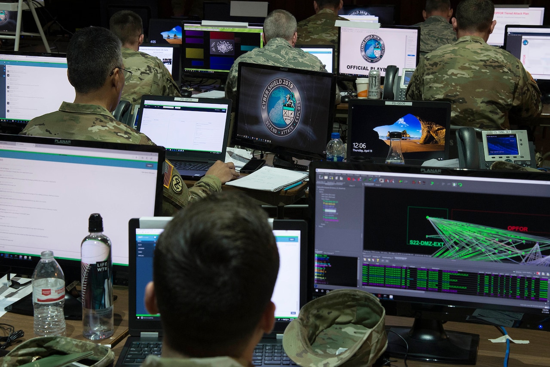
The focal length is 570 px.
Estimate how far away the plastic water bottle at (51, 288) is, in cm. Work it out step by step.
Edge pixels: (47, 250), (49, 335)
Real size ~ 21.4 cm
Size in pixels = sqrt((49 - 47)**2 + (335 - 250)**2) = 85 px
Depth = focal length * real size / size in pixels = 570 * 21.4 / 85 = 143.5 cm
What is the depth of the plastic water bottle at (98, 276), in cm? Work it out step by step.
Edge pixels: (95, 213), (97, 339)
Real size ~ 31.2 cm
Size in pixels = sqrt((97 - 95)**2 + (339 - 213)**2) = 126 px
Depth = focal length * real size / size in pixels = 570 * 31.2 / 126 = 141.1 cm
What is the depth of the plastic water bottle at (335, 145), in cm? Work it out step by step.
Edge pixels: (335, 132), (335, 161)
Real size ~ 14.7 cm
Size in pixels = 161 - 132 = 29 px
Depth = focal length * real size / size in pixels = 570 * 14.7 / 29 = 288.9 cm
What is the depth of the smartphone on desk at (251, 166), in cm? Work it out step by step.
Edge pixels: (239, 171), (265, 160)
Real size ~ 14.8 cm
Size in pixels = sqrt((265 - 239)**2 + (171 - 160)**2) = 28 px
Depth = focal length * real size / size in pixels = 570 * 14.8 / 28 = 301.3 cm
